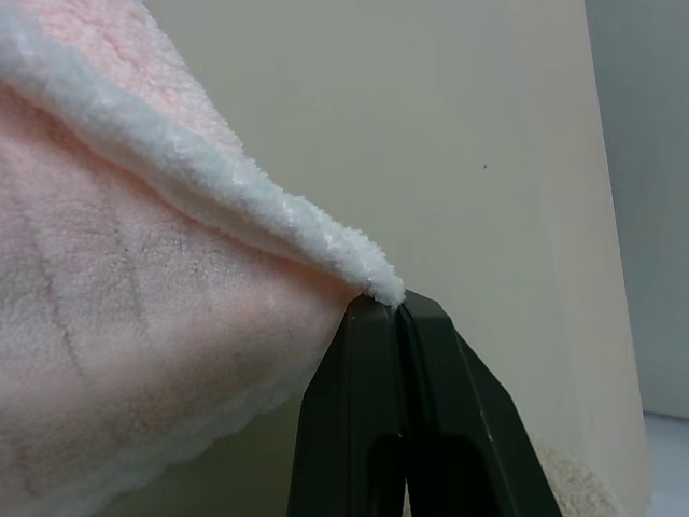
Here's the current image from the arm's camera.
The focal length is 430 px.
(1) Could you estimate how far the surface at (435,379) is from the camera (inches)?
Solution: 2.5 inches.
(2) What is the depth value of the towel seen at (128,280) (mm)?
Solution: 73 millimetres.
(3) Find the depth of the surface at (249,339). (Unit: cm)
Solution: 8.5 centimetres.
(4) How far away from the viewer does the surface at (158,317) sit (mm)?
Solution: 76 millimetres.
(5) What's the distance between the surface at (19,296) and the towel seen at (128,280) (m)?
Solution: 0.015 metres.
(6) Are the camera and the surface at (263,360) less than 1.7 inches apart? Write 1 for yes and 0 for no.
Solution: 0
